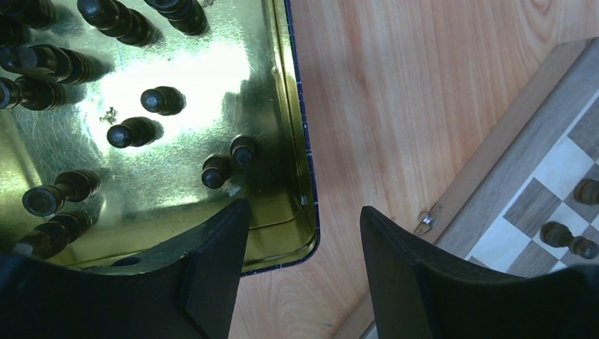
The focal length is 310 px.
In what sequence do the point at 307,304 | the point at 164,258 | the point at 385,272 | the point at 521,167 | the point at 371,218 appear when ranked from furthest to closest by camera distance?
the point at 307,304, the point at 521,167, the point at 371,218, the point at 385,272, the point at 164,258

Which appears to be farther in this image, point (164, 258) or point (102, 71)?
point (102, 71)

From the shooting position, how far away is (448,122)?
19.5 cm

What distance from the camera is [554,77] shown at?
7.08 inches

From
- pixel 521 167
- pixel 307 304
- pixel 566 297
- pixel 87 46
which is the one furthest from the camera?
pixel 307 304

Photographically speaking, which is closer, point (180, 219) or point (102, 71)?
point (102, 71)

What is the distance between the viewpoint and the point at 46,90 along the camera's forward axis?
0.477 ft

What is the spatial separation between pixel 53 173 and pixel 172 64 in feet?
0.287

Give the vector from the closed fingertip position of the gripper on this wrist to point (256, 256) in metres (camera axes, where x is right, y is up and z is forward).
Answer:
(-0.023, -0.023, 0.001)

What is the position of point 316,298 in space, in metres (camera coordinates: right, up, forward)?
(0.008, -0.087, 0.210)

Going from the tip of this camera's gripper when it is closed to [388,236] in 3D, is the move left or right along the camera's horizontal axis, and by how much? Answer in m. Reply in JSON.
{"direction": "right", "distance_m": 0.028}

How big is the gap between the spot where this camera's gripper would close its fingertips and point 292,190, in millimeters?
38

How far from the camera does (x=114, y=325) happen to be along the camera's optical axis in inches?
2.04

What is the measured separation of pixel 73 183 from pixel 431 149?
0.206 meters

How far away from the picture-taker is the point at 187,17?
136 mm

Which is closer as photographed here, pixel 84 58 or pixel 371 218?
pixel 371 218

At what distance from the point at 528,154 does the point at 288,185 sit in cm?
14.5

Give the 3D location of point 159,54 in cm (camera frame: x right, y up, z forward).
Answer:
(-7.6, 6.2, 15.9)

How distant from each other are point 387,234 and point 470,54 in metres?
0.146

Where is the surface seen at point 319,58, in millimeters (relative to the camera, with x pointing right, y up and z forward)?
(8, 65, 174)

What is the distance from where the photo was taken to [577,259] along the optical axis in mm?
205

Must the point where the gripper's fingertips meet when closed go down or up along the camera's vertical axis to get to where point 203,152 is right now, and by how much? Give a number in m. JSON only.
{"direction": "up", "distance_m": 0.030}

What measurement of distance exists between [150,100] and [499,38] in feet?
0.668

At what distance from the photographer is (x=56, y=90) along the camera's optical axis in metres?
0.153

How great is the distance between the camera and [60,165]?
16.3 cm

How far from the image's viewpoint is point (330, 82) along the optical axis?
17.8cm

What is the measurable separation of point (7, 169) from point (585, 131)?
0.329 m
